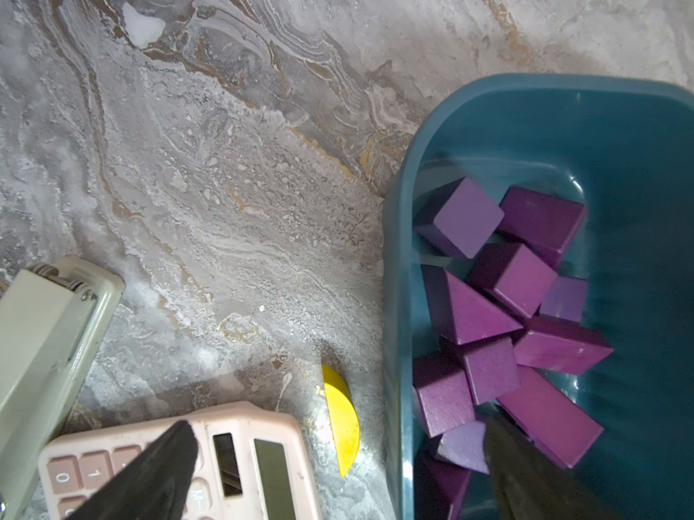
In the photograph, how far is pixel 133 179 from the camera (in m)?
0.15

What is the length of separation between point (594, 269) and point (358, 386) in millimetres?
165

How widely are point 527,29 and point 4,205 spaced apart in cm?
30.9

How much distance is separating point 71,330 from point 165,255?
0.171ft

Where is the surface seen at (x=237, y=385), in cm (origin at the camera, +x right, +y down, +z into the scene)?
(-6.5, 7.0, 16.9)

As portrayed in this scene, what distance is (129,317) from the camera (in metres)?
0.16

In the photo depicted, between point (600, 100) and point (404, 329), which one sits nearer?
point (404, 329)

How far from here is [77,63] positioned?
14.7 centimetres

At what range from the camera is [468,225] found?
148 millimetres

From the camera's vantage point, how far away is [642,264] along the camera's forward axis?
6.47 inches

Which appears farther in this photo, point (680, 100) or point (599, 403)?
point (599, 403)

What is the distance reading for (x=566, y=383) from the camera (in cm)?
20.1

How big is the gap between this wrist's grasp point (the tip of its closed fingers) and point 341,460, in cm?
7.9

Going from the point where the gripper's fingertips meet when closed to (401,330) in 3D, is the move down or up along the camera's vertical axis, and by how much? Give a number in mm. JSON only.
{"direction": "up", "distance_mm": 27}

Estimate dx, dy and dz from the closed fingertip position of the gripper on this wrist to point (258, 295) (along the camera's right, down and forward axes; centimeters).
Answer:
(-4.9, -3.2, 7.4)

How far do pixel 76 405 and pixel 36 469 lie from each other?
33 mm

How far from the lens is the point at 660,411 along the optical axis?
159mm

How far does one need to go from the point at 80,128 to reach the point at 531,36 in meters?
0.26

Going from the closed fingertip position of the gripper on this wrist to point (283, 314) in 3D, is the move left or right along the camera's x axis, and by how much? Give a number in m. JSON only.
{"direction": "left", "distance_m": 0.036}

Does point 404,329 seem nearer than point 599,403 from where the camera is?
Yes

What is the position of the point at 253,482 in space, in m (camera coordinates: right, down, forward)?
(-0.048, 0.106, 0.145)

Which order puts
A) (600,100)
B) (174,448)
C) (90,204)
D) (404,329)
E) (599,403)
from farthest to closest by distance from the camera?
1. (599,403)
2. (90,204)
3. (600,100)
4. (404,329)
5. (174,448)

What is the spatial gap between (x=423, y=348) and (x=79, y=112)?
0.23 m

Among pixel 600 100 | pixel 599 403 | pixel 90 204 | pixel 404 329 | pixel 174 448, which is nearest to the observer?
pixel 174 448

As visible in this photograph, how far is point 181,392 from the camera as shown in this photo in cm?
16.4

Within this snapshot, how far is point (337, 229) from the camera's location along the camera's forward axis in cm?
17.4

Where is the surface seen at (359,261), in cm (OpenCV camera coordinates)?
(0.7, 0.1, 17.7)
